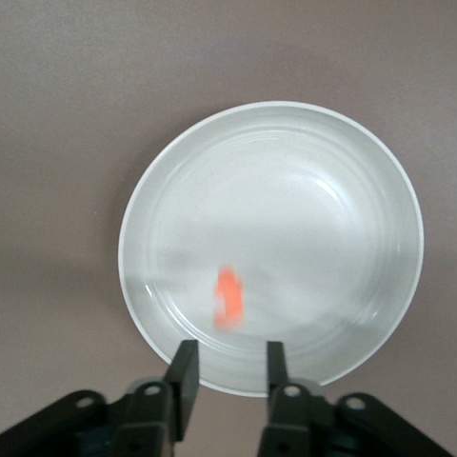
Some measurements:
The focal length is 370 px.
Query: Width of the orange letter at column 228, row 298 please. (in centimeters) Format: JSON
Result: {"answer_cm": 1.9}
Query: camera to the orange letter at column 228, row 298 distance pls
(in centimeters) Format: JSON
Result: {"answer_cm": 26.0}
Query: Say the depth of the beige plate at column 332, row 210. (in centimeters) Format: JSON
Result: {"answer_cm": 25.5}
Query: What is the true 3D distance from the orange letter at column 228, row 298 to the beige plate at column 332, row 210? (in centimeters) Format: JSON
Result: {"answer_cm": 9.5}
